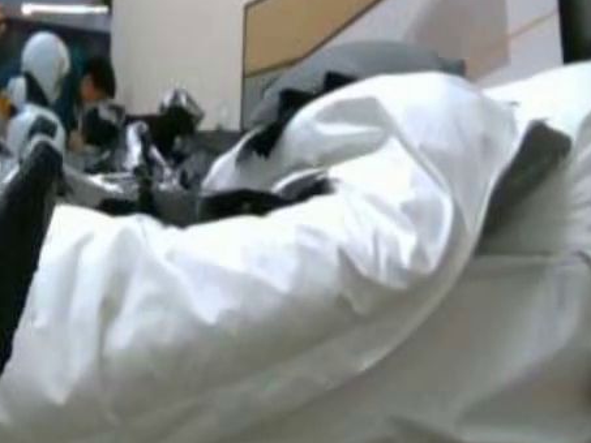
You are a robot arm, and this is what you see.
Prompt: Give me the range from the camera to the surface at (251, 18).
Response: About 245.8 cm.

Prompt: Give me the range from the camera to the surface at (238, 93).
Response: About 259.1 cm.

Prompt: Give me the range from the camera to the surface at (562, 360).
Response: About 88.0 cm.

